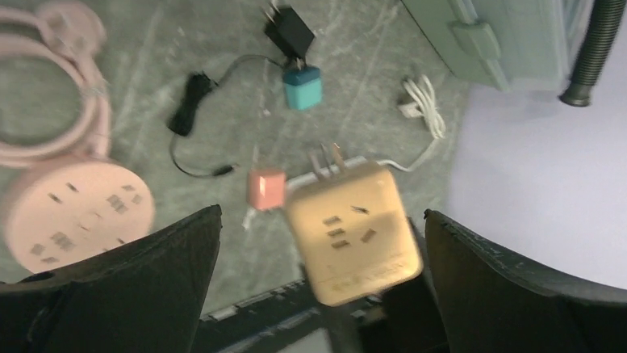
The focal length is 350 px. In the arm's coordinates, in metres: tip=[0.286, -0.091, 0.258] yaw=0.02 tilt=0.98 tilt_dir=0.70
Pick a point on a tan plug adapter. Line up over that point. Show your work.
Tan plug adapter: pixel (345, 212)
Where the gripper would land: (115, 129)
Gap right in the image ~ 0.019 m
Gap up in the image ~ -0.006 m
Image right, in the arm's axes = (cos(yaw), sin(yaw)) = (cos(0.02), sin(0.02)) = (1.000, 0.020)
Image up, in the arm's axes = (-sin(yaw), cos(yaw)) = (-0.020, 1.000)
Move = gap right * image right + gap up * image up = 0.019 * (1.000, 0.020) + (-0.006) * (-0.020, 1.000) = (0.019, -0.006) m
Target = tip + move = (0.286, -0.091) + (0.019, -0.006) = (0.305, -0.097) m
Distance to move = sqrt(0.019**2 + (-0.006)**2) = 0.01992 m
Lined up before moving (within 0.02 m)? 0.01992 < 0.02, so yes
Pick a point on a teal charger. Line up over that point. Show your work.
Teal charger: pixel (303, 82)
Where the gripper would land: (115, 129)
Gap right in the image ~ 0.195 m
Gap up in the image ~ 0.030 m
Image right, in the arm's axes = (cos(yaw), sin(yaw)) = (cos(0.02), sin(0.02)) = (1.000, 0.020)
Image up, in the arm's axes = (-sin(yaw), cos(yaw)) = (-0.020, 1.000)
Move = gap right * image right + gap up * image up = 0.195 * (1.000, 0.020) + 0.030 * (-0.020, 1.000) = (0.194, 0.034) m
Target = tip + move = (0.286, -0.091) + (0.194, 0.034) = (0.480, -0.057) m
Distance to move = sqrt(0.194**2 + 0.034**2) = 0.197 m
Lined up before moving (within 0.02 m)? 0.197 >= 0.02, so no
